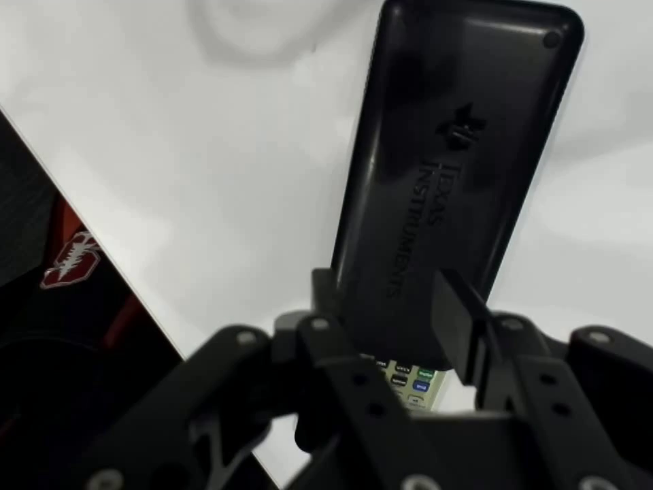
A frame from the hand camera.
[request] What distance separates the cover at (437, 190) from the camera?
A) 55.1 cm
B) 25.7 cm
C) 118.3 cm
[reply] B
[request] Guess how far the surface at (504, 80) is from the lens.
A) 22.9 cm
B) 16.1 cm
[reply] A
[request] What depth does the camera see the surface at (415, 162) at?
A) 50.8 cm
B) 25.1 cm
C) 102.9 cm
[reply] B
[request] Report the depth value at the surface at (228, 252).
A) 42.5 cm
B) 29.6 cm
[reply] B
[request] What is the depth value of the surface at (533, 73)?
A) 10.6 cm
B) 22.6 cm
C) 5.0 cm
[reply] B
[request] Along the viewing direction, how far away is the surface at (531, 276)?
A) 28.2 cm
B) 15.2 cm
[reply] A
[request] How much distance separates the camera from the surface at (340, 131)?
A) 47.2 cm
B) 25.2 cm
[reply] B
[request] Find out if the surface at (483, 183) is farther than 50 cm from the camera
A) No
B) Yes
[reply] A
